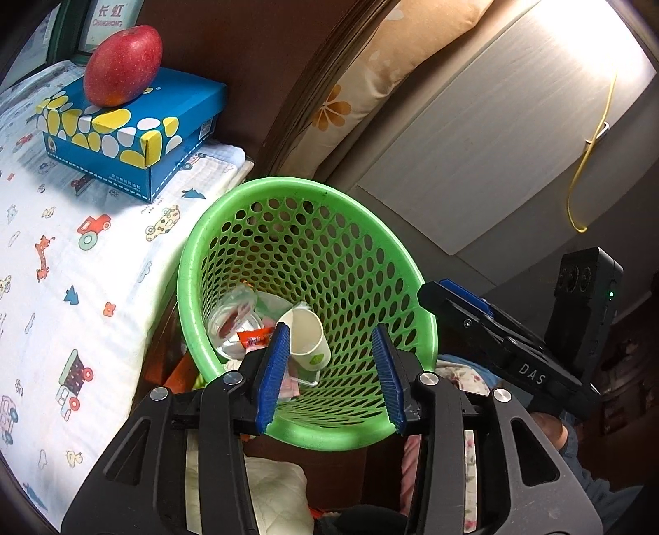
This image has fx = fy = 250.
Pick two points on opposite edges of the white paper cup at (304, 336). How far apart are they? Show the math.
Actual size ≈ 9.7 cm
Opposite edges: (295, 307), (316, 370)
Size in the image = sqrt((316 - 295)^2 + (370 - 307)^2) = 66 px
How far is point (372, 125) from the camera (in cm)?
65.3
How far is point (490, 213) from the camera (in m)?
0.561
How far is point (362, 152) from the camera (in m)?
0.648
